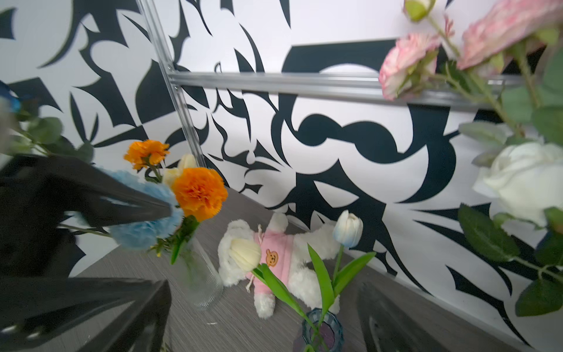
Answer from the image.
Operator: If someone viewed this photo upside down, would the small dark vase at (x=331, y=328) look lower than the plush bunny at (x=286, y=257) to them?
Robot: no
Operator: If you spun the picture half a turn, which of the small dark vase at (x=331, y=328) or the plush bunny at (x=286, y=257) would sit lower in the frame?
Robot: the plush bunny
